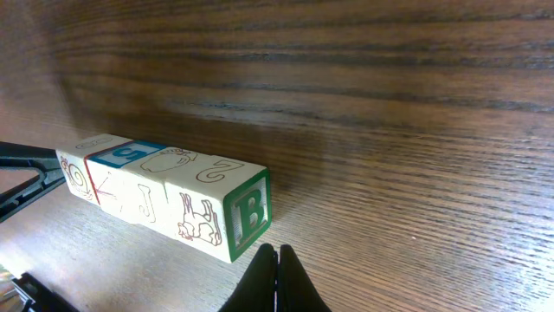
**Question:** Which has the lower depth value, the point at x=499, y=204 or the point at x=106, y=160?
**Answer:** the point at x=499, y=204

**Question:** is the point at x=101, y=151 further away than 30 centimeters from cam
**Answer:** no

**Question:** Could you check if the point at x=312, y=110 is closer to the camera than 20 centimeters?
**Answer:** yes

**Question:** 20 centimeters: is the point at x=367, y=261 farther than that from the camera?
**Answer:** no

